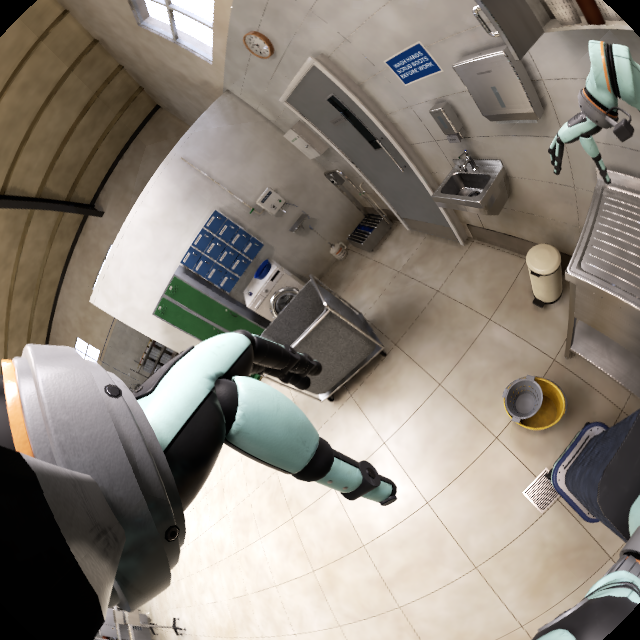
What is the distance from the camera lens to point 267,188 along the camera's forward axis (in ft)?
9.434

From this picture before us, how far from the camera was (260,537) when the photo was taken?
2058mm

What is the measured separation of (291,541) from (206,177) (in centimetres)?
410.8

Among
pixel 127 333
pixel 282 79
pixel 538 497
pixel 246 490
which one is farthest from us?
pixel 127 333

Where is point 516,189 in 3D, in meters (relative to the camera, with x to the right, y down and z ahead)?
(1.215, -0.807, 1.119)

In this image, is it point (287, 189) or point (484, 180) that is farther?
point (287, 189)

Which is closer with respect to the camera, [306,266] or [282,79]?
[282,79]

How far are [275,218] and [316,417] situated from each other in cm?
249.0

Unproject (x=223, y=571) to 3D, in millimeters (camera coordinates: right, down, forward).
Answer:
(-1272, 3315, 2053)

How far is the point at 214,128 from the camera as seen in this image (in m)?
2.362

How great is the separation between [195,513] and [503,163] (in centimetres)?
573.1

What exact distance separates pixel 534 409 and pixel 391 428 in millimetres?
1098

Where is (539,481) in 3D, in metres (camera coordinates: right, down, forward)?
(1.241, 0.913, 0.866)

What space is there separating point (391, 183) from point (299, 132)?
3.777ft

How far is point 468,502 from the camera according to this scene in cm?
111.5

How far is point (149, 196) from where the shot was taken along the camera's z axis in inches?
96.05

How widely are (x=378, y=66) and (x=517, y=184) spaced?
108.5 cm

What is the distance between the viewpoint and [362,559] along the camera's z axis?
1312 mm

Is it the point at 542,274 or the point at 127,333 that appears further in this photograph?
the point at 127,333

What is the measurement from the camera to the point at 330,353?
80.19 inches

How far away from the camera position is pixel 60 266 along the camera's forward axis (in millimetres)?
4764

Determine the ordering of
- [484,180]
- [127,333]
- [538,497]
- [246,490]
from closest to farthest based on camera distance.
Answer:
[538,497], [484,180], [246,490], [127,333]

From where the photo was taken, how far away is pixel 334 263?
3740mm
